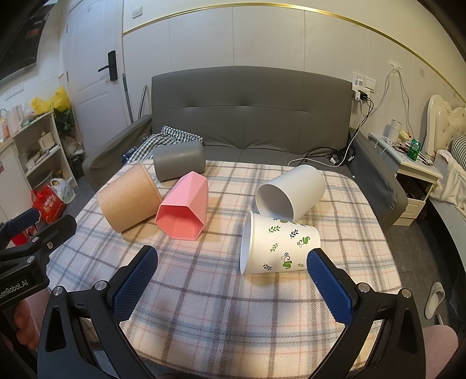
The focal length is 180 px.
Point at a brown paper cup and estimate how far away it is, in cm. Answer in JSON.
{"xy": [129, 201], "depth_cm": 21.8}
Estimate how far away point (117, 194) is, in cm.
21.2
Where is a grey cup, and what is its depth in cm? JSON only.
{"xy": [179, 159], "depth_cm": 32.8}
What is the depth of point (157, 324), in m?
0.15
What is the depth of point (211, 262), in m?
0.21
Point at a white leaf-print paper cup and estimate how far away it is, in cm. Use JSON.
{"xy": [277, 245], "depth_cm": 16.6}
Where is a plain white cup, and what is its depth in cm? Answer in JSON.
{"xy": [291, 191], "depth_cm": 22.1}
